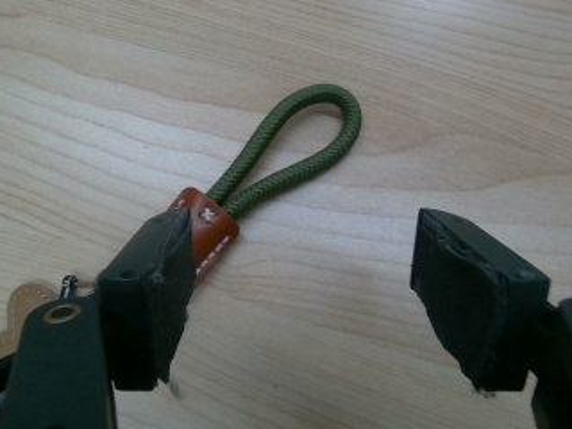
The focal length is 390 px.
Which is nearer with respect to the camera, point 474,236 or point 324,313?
point 474,236

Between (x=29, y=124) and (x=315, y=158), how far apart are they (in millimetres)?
117

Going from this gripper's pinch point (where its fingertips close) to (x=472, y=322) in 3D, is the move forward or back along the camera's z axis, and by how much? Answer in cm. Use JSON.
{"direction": "back", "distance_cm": 4.2}

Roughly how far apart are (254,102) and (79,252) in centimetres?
8.9

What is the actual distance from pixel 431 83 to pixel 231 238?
0.332ft

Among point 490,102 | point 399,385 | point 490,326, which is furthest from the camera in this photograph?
point 490,102

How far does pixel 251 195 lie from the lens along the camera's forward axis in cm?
13.8

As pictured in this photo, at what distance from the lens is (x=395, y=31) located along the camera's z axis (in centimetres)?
16.3

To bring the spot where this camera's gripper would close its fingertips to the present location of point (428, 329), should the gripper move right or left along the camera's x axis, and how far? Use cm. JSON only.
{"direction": "right", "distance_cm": 4.4}

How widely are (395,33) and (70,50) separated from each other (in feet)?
0.45

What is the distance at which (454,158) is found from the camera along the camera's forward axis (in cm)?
15.0

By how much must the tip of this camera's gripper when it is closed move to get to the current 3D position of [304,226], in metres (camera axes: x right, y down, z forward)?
(0.002, -0.002, 0.032)

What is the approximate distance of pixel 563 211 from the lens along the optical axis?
146mm

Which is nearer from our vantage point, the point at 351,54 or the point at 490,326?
the point at 490,326

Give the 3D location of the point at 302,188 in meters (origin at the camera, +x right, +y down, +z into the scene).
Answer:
(0.006, -0.010, 0.148)

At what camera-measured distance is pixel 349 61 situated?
16.0cm

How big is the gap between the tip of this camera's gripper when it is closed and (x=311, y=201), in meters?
0.04

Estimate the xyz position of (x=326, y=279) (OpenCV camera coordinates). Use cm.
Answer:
(1.4, 2.3, 14.0)

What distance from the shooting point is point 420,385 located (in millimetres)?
132

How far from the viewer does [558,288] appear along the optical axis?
0.14m

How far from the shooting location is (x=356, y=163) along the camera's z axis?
0.492 ft

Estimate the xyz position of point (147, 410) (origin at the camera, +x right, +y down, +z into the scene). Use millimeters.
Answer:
(-47, 66, 129)

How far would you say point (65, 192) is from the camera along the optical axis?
14.7cm

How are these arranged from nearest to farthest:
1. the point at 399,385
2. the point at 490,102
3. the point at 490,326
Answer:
the point at 490,326, the point at 399,385, the point at 490,102

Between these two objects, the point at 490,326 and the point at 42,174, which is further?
the point at 42,174

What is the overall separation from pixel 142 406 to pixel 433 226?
0.11 meters

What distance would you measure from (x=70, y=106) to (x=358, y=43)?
122 mm
